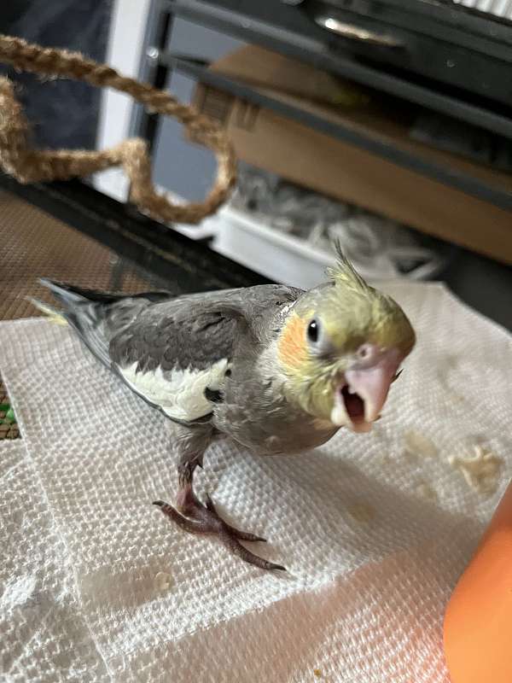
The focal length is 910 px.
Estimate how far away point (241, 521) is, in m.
0.41
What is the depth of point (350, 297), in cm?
31.8
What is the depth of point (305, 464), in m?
0.45
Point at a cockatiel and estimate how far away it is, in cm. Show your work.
Position in the image: (248, 370)
Edge pixels: (36, 303), (399, 364)
Span in the image = √((399 - 36)² + (364 - 303)²) = 368 px
Physical span ≈ 15.0 cm
Distance from the camera = focal length × physical span / span in the image = 910 × 15.0 / 368 = 37.1 cm
